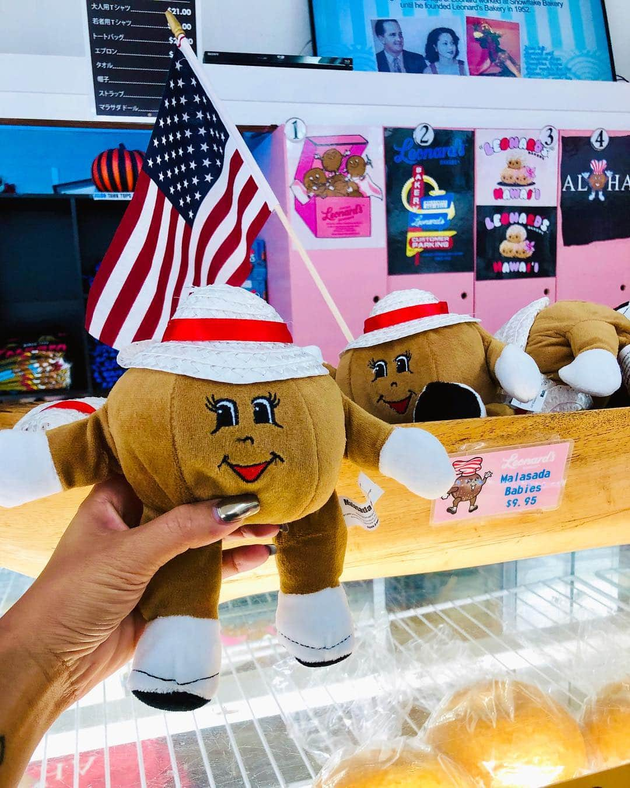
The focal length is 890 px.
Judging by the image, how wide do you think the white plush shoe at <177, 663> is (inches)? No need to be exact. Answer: That'd be about 2 inches.
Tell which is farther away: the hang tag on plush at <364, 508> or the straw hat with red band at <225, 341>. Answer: The hang tag on plush, it's more distant.
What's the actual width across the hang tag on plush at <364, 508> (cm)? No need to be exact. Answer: Somewhere near 3 centimetres.
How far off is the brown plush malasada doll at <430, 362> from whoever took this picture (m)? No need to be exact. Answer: Roughly 0.73 metres.
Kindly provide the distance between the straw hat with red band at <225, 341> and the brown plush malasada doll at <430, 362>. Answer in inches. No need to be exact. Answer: 9 inches or so.
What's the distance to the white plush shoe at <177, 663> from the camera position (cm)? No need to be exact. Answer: Around 52 centimetres.
